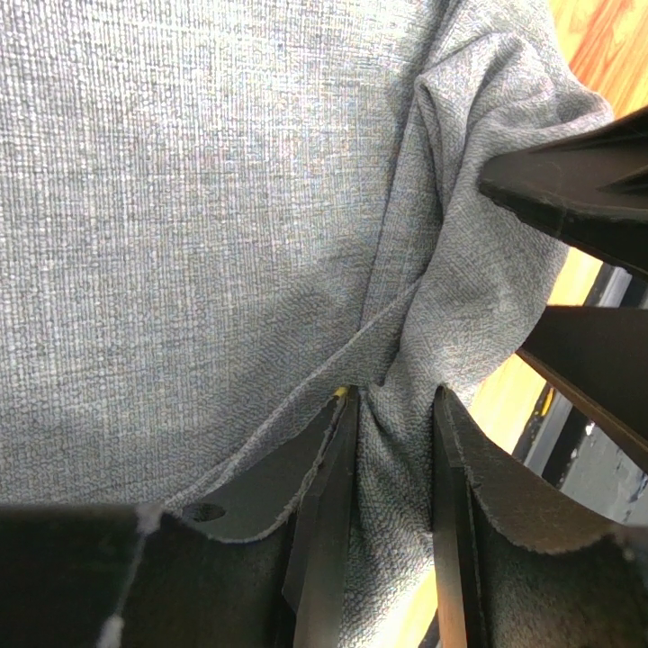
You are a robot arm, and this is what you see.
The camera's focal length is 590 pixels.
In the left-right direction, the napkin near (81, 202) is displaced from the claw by 6 centimeters to the left.
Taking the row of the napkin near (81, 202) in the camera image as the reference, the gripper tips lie below it.
